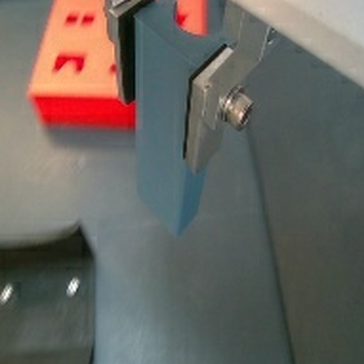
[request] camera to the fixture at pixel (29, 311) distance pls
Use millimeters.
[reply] 312 millimeters
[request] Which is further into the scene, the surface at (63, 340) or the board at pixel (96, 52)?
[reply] the board at pixel (96, 52)
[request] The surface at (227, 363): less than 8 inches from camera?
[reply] no
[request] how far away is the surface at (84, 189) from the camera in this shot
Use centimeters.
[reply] 37.8 centimeters
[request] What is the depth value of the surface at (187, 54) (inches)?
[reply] 4.6 inches
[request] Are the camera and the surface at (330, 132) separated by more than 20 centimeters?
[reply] yes
